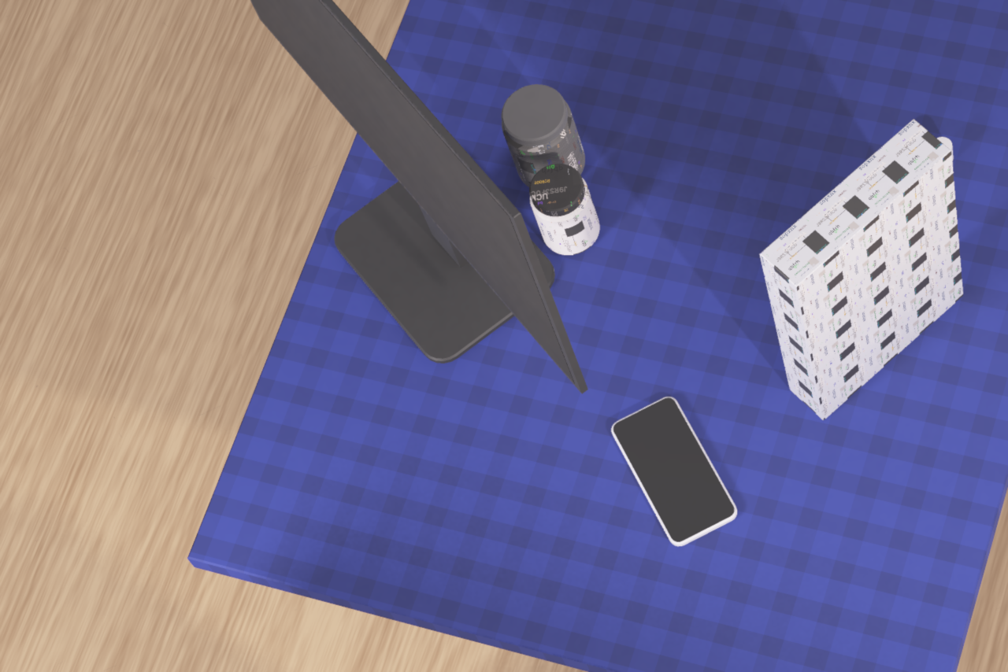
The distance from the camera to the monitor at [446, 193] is 259 centimeters.
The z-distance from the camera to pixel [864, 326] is 268 centimeters.
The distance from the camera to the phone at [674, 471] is 277 centimeters.
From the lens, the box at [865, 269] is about 259 centimeters away.
